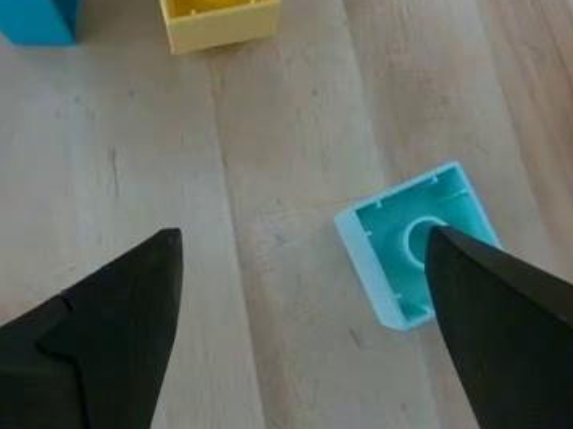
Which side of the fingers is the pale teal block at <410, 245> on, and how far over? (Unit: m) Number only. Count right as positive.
+0.027
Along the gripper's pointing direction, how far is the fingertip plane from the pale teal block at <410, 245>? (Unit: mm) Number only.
17
